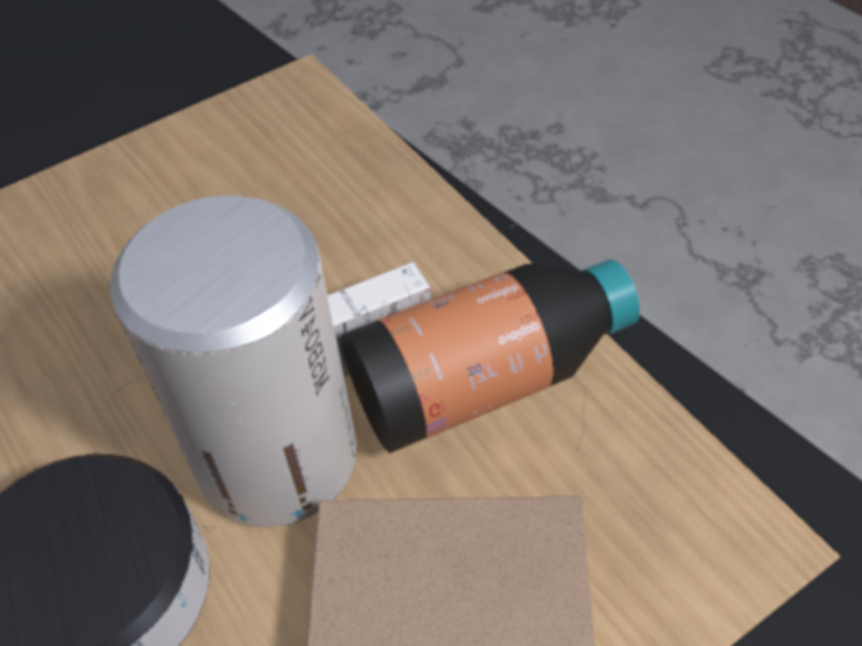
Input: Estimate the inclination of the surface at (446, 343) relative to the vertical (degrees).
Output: 70 degrees
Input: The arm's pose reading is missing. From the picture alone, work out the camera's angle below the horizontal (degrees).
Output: 51 degrees
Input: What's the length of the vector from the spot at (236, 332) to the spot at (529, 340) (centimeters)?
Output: 13 centimeters
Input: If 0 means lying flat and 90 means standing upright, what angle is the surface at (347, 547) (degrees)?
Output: 0 degrees
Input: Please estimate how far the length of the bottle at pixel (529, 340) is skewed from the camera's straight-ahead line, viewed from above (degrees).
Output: 68 degrees
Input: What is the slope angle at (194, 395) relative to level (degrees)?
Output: 90 degrees
